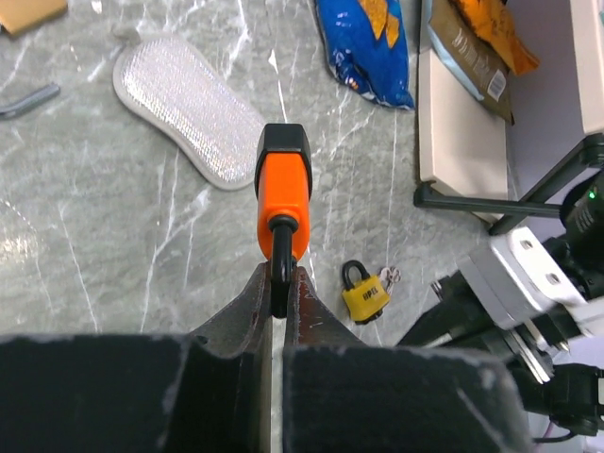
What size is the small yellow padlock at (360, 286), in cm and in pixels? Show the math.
Actual span ≈ 7.1 cm
Edges: (347, 261), (376, 318)
Apparent span = √((376 − 347)² + (318 − 261)²) = 64 px
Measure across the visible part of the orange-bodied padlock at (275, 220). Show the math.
Actual span ≈ 1.8 cm
Edges: (258, 220), (309, 220)
Apparent span = 309 − 258 = 51 px
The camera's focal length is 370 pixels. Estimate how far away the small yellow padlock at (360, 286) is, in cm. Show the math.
Distance from the camera = focal length × actual span / apparent span = 370 × 7.1 / 64 = 41.0 cm
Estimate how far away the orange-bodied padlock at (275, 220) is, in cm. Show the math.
Distance from the camera = focal length × actual span / apparent span = 370 × 1.8 / 51 = 13.1 cm
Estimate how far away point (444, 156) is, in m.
0.55
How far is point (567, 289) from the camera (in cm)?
17.8
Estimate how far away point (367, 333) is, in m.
0.44
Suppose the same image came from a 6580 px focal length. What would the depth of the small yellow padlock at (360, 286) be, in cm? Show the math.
Distance from the camera = focal length × actual span / apparent span = 6580 × 7.1 / 64 = 730.0 cm
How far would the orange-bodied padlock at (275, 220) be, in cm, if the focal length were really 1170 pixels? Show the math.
Distance from the camera = focal length × actual span / apparent span = 1170 × 1.8 / 51 = 41.3 cm
